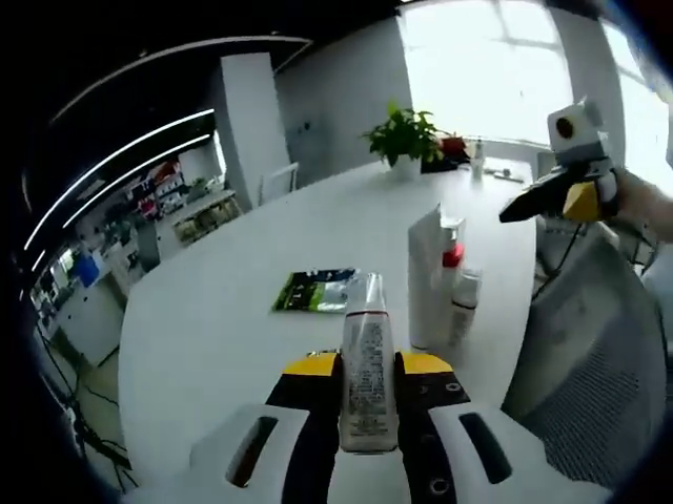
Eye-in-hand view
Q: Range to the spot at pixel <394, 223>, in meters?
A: About 0.606 m.
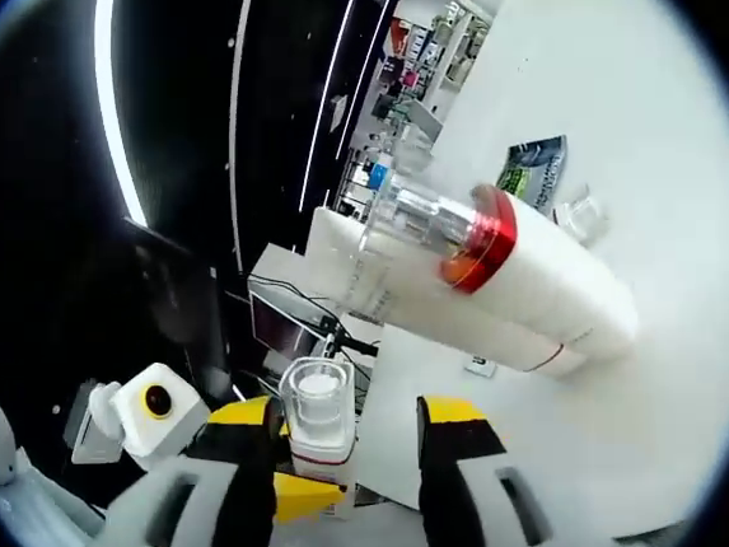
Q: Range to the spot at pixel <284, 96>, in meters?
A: About 2.997 m.
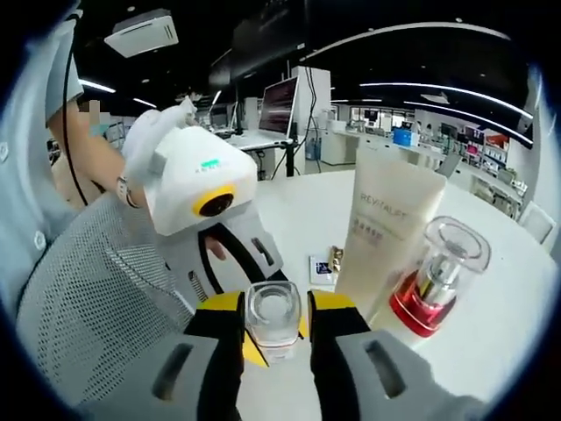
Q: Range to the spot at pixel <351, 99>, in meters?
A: About 4.432 m.
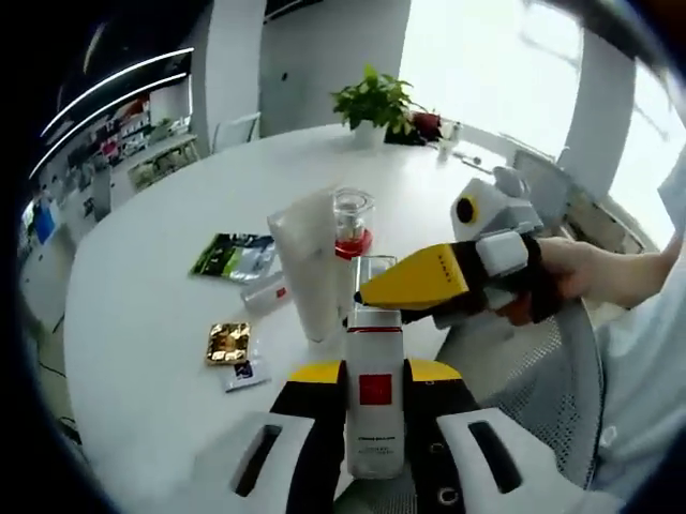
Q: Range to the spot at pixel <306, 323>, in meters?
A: About 0.207 m.
